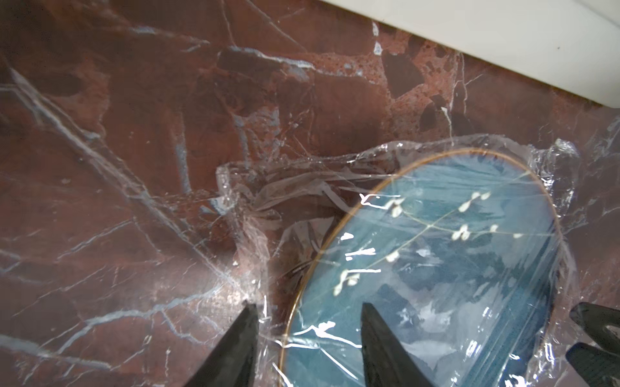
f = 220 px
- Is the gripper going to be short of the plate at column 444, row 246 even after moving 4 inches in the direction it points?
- no
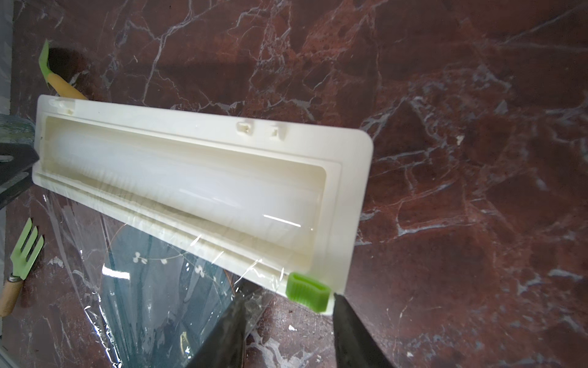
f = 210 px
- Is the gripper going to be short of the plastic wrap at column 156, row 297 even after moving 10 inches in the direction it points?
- no
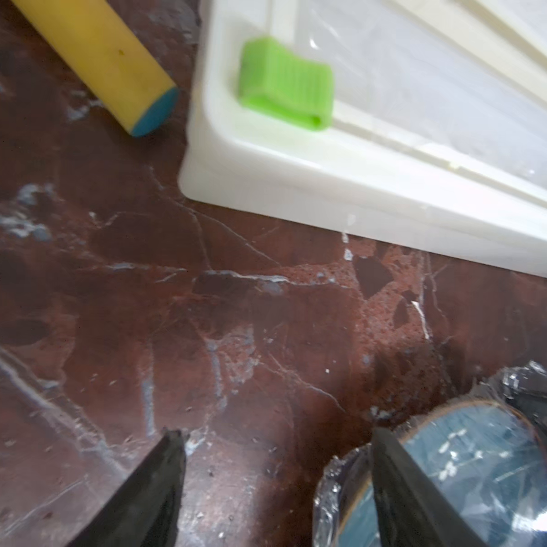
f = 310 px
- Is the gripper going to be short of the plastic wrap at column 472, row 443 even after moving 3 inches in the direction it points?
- no
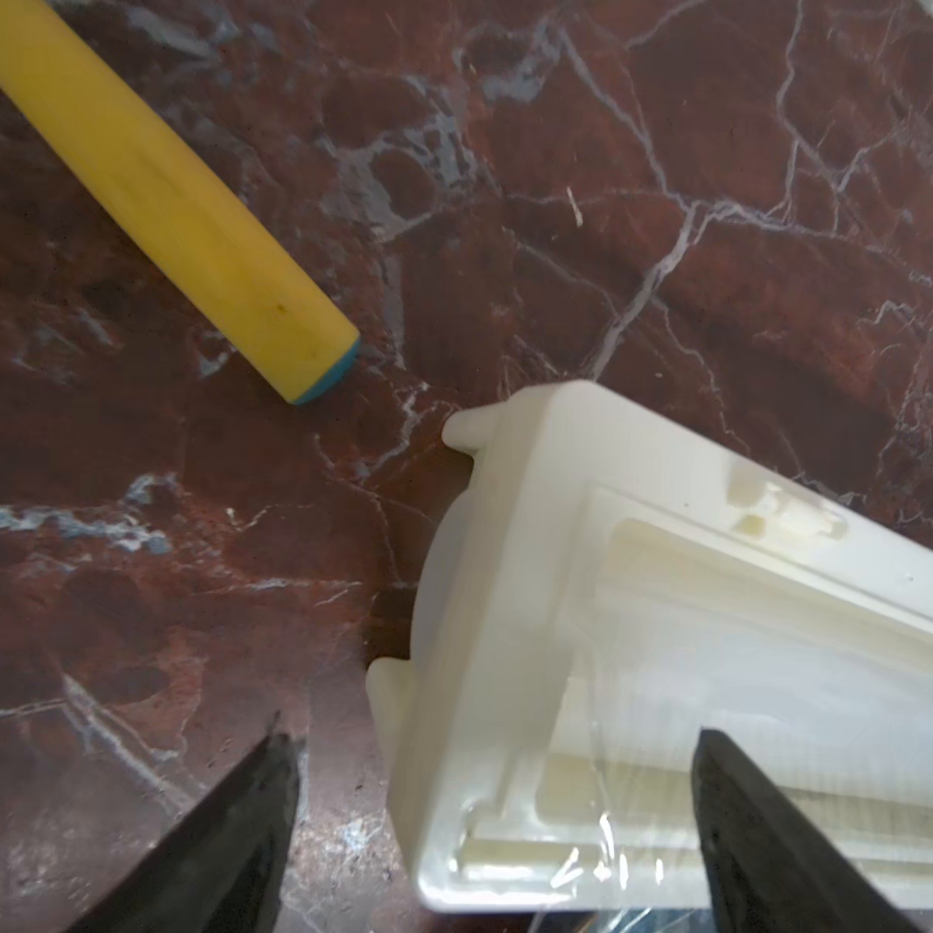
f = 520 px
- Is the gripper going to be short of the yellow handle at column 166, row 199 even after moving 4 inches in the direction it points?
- no
